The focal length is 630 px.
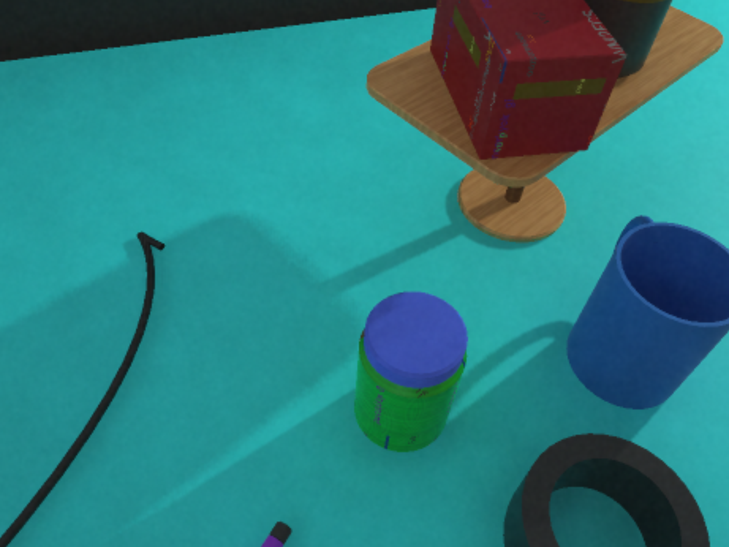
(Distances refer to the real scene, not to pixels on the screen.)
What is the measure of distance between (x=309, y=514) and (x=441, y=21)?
1.100 ft

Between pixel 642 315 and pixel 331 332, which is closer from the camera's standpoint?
pixel 642 315

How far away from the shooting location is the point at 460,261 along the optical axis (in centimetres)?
54.0

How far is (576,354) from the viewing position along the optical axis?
0.468 meters

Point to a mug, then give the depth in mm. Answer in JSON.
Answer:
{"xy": [642, 337], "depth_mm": 400}

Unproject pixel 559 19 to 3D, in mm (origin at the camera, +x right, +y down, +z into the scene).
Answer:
(113, -147, 361)

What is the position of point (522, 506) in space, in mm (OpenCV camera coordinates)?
(92, 135, 363)

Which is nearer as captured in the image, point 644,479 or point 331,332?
point 644,479

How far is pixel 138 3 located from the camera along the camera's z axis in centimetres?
71.2

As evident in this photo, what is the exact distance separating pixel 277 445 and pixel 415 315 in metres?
0.138

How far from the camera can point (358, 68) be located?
2.337 ft

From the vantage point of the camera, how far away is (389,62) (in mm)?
446

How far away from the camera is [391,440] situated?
41.2 centimetres

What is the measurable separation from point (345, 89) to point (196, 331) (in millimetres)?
335

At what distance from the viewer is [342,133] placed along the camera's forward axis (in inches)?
25.17

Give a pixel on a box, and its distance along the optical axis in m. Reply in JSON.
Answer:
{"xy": [521, 54], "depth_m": 0.335}

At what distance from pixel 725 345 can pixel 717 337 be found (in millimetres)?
130

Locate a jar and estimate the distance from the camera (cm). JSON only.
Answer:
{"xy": [408, 370], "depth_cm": 35.2}

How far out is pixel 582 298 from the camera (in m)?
0.522
